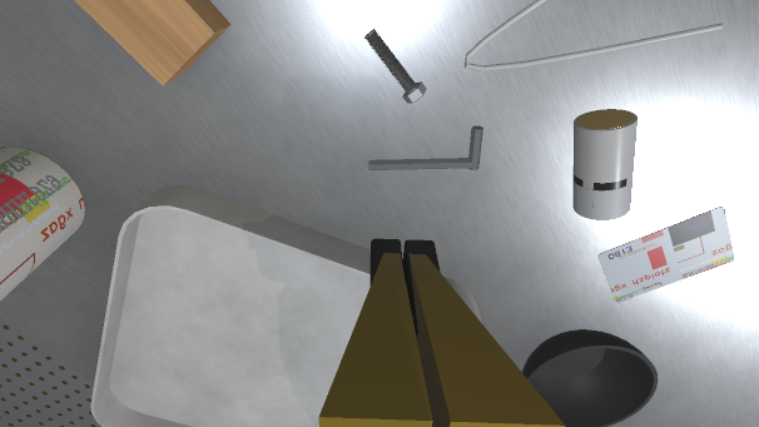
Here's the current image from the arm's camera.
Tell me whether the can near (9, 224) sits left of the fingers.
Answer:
yes
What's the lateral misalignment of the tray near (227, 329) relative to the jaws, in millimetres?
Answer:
126 mm left
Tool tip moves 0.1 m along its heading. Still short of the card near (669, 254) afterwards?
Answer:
yes
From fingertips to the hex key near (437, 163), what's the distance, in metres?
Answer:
0.188 m
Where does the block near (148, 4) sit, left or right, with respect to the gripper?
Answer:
left
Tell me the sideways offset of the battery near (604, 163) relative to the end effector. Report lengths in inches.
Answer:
5.1 in right
